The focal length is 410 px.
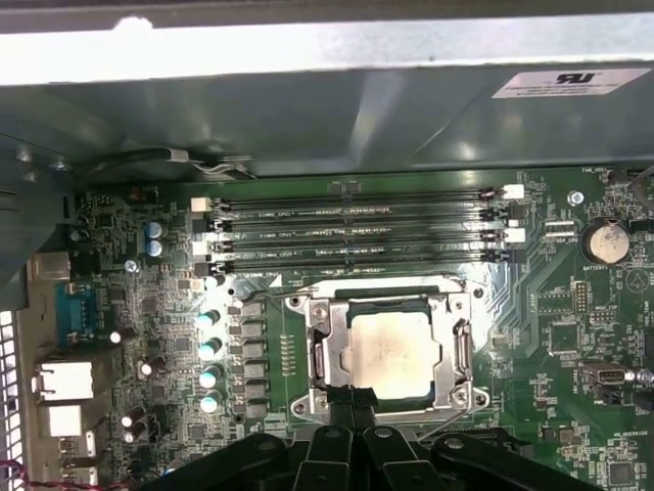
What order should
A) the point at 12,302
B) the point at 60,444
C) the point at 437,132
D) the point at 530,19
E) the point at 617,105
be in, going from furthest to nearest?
the point at 60,444
the point at 12,302
the point at 437,132
the point at 617,105
the point at 530,19

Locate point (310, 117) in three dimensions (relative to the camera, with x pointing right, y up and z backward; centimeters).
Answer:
(-0.5, 4.1, -12.5)

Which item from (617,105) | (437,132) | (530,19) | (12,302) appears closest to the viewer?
(530,19)

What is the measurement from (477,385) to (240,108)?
0.591 ft

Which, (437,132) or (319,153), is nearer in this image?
(437,132)

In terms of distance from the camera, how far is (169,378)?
0.688ft

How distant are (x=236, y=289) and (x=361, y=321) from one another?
0.07m

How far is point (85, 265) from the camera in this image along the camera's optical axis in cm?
19.6

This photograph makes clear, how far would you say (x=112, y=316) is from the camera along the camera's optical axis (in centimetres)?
20.8

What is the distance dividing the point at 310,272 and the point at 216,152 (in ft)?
0.25

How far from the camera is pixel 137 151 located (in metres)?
0.15

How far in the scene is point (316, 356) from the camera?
0.674 ft

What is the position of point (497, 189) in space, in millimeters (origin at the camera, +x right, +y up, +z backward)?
(83, 30, -197)

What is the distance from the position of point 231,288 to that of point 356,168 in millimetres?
88

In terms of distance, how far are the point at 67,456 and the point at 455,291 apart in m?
0.21

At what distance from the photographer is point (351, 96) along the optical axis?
106 mm

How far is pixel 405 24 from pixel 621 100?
0.09 metres

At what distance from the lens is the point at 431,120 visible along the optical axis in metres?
0.12

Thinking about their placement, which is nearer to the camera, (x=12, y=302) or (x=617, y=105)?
(x=617, y=105)

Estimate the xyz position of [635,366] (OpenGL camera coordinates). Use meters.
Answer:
(0.164, -0.062, -0.212)

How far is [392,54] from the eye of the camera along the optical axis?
58mm

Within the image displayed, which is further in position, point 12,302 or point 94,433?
point 94,433

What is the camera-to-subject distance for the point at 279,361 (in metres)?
0.21
